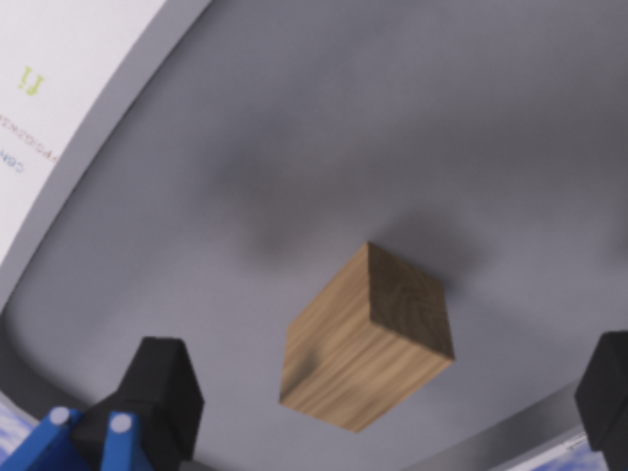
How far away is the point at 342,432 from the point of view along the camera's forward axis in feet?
0.72

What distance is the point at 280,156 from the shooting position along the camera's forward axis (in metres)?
0.14

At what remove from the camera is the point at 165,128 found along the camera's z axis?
5.36 inches

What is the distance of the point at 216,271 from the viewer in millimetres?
166

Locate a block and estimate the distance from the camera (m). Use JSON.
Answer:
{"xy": [367, 340], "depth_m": 0.133}

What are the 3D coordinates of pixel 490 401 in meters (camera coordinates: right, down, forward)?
(0.070, 0.067, 0.202)

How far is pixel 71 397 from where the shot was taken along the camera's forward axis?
0.22m

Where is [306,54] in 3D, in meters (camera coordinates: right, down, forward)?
(-0.002, -0.043, 0.122)

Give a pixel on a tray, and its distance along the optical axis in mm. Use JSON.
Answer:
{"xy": [446, 112], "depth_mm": 129}

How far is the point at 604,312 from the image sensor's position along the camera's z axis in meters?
0.17

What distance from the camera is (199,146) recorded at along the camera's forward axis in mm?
139

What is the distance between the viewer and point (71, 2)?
0.12 meters
